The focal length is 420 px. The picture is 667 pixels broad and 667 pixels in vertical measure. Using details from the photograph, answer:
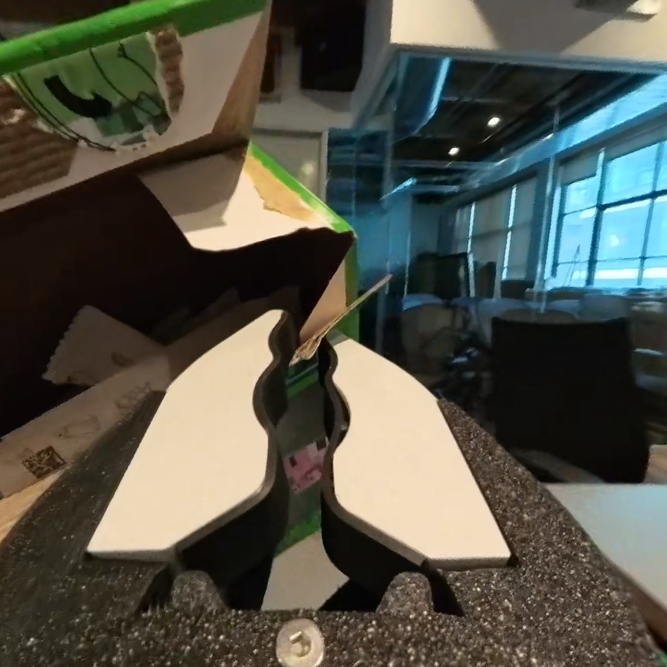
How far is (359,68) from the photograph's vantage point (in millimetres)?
3374

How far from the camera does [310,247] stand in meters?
0.138

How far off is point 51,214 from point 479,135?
230.08 inches

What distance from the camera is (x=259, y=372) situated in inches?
3.91

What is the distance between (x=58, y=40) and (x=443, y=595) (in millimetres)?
125

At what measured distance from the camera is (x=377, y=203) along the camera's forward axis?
417.3 centimetres

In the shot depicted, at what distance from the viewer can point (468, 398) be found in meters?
3.632

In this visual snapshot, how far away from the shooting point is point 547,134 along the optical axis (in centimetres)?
473.4

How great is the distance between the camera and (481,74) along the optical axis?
4131 mm

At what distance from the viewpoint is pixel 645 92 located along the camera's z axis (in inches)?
146.88

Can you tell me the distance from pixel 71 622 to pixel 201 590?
1.7 centimetres

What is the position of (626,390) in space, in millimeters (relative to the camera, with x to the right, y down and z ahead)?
(819, 169, 1231)

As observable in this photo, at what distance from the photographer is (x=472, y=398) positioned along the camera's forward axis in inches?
144.50

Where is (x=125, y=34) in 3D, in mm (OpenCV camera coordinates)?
(-46, -65, 93)

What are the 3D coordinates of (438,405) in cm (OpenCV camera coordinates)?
(2.3, 1.6, 9.4)

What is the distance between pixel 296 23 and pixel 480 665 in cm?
435.8
